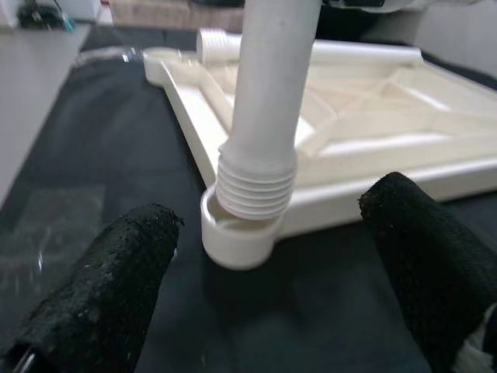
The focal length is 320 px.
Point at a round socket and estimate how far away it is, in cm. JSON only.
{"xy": [233, 237], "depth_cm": 18.9}
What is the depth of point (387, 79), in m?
0.478
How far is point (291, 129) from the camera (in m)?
0.148
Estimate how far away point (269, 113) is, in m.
0.138
